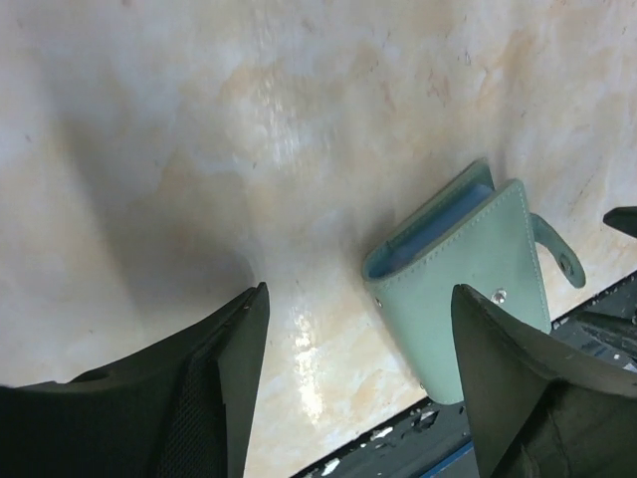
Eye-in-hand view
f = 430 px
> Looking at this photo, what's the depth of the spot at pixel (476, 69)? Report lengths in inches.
~6.4 in
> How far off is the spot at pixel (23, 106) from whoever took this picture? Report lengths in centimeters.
~10.3 cm
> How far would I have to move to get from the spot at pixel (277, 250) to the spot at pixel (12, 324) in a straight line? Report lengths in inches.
~3.0 in
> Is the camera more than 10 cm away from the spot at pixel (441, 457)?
yes
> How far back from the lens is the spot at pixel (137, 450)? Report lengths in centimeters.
~6.5 cm
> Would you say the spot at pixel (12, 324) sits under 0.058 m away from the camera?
no
